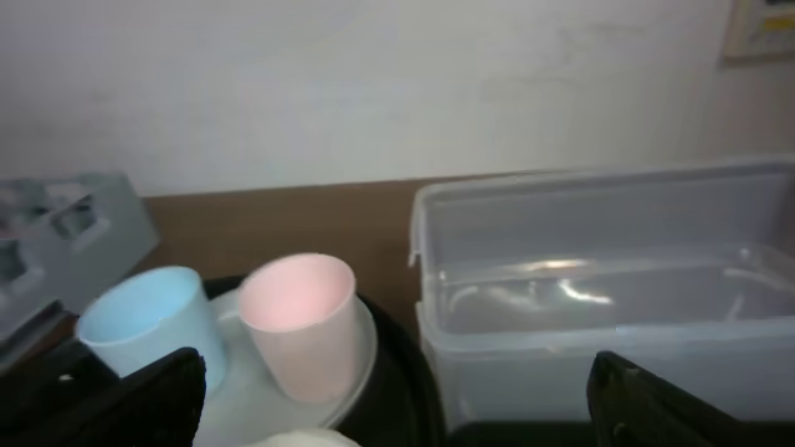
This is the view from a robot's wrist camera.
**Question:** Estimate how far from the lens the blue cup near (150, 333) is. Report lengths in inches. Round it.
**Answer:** That's 10 inches.

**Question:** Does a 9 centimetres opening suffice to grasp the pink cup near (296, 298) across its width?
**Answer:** yes

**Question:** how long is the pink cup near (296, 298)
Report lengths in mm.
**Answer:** Around 105 millimetres, longest side.

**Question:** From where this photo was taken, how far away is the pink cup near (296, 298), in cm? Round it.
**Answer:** I'd estimate 30 centimetres.

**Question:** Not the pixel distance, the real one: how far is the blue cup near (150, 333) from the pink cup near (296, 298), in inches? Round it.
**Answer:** Roughly 4 inches.

